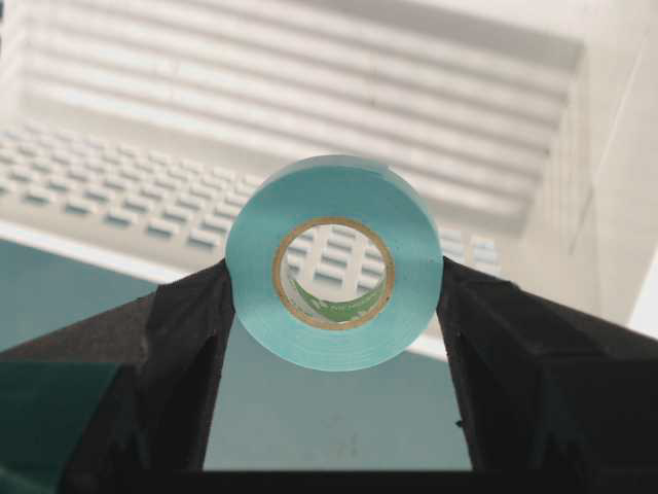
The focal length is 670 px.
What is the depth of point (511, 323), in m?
0.108
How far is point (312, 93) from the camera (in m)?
0.317
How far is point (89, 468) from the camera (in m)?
0.078
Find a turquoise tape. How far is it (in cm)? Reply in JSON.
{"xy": [334, 196], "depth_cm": 14.9}
